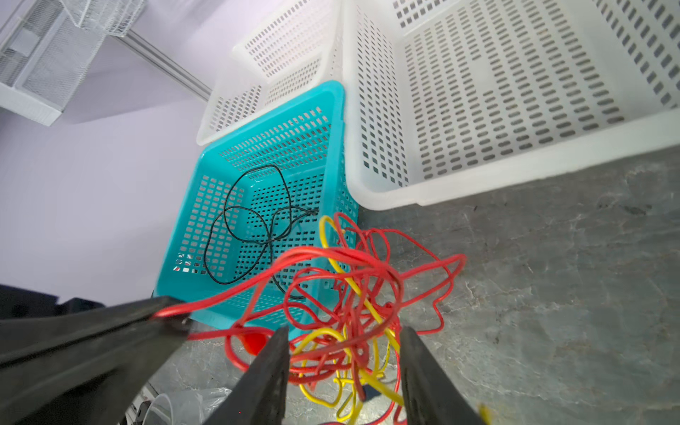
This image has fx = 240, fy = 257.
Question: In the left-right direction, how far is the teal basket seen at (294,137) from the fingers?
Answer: Left by 0.070 m

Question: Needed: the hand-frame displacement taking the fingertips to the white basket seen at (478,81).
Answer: Right by 0.164 m / up by 0.082 m / forward by 0.252 m

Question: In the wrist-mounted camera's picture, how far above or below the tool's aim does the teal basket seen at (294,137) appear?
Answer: Up by 0.010 m

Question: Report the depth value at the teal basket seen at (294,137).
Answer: 0.357 m

